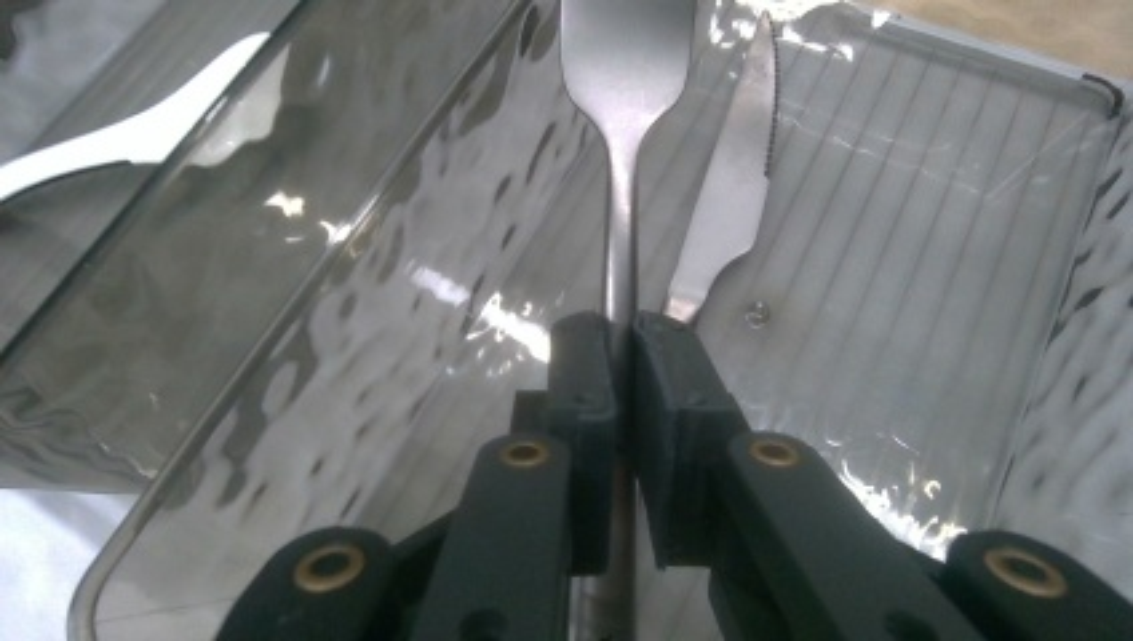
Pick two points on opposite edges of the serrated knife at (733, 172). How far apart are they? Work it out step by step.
Real size ≈ 1.9 cm
Edges: (711, 165), (767, 184)
Apparent size = √((767 − 711)² + (184 − 165)²) = 59 px
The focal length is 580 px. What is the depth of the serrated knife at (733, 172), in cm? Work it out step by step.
Depth = focal length × real size / apparent size = 580 × 1.9 / 59 = 18.7 cm
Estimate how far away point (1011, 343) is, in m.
0.17
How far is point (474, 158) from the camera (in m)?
0.14
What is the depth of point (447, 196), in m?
0.13
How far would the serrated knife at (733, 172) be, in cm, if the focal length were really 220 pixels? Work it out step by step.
Depth = focal length × real size / apparent size = 220 × 1.9 / 59 = 7.1 cm
